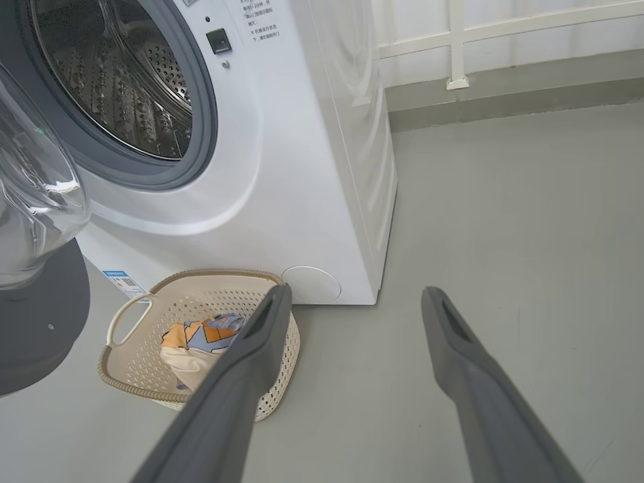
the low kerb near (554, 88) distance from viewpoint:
0.871 m
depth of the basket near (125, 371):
0.529 m
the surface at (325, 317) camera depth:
0.605 m
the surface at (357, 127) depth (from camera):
0.480 m
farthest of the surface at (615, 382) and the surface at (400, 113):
The surface at (400, 113)
